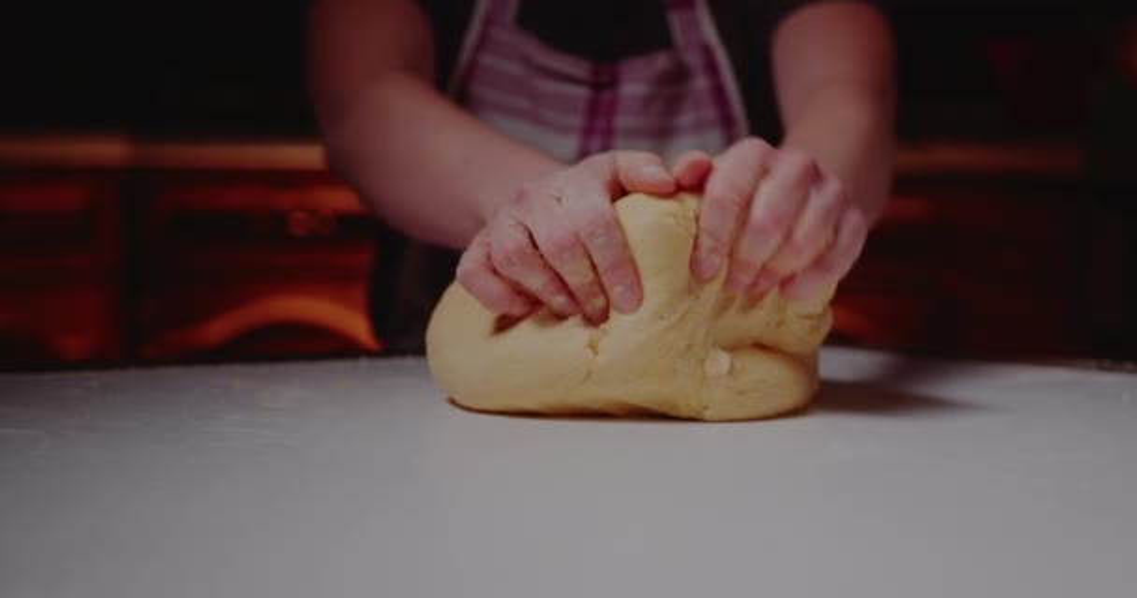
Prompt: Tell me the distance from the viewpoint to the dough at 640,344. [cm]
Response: The camera is 126.1 cm from the dough at 640,344.

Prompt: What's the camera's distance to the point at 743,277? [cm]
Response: Estimated at 129.0 cm.

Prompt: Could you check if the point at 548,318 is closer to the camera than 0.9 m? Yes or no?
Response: no

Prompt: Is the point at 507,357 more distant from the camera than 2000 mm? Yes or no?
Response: no

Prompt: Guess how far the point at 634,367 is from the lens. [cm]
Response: The camera is 126.0 cm from the point at 634,367.

